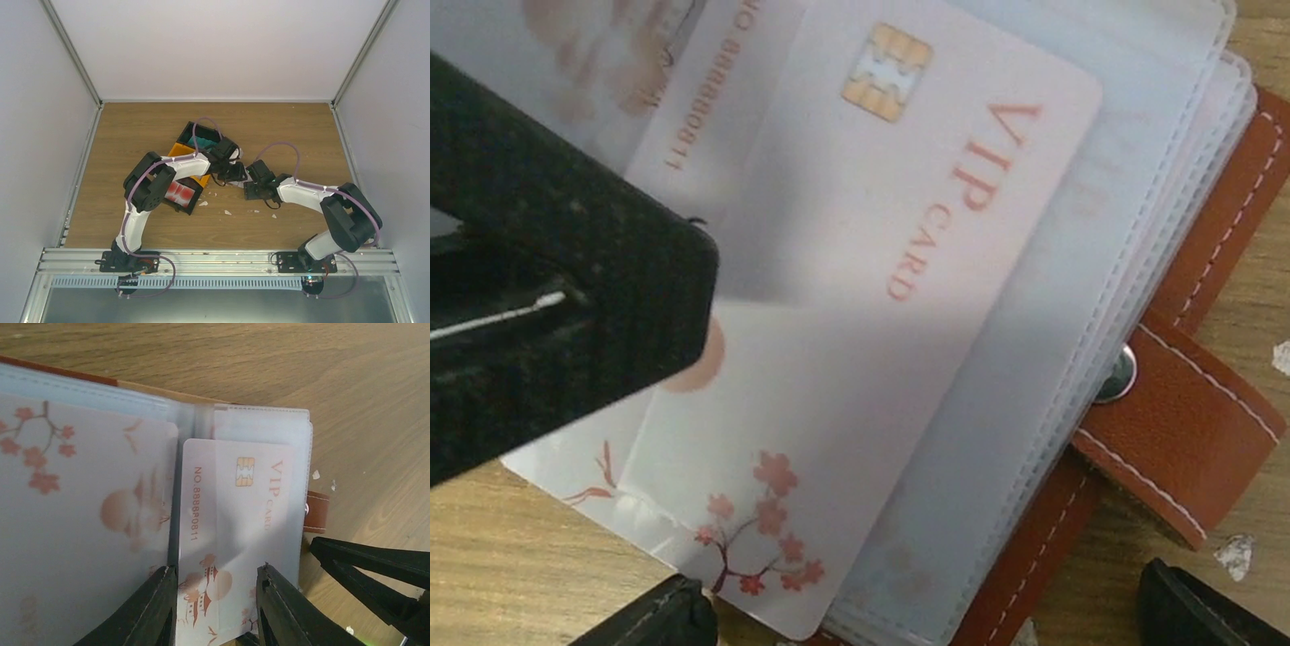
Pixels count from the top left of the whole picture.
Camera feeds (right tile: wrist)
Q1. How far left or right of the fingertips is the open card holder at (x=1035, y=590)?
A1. Looks like 0.016 m to the right.

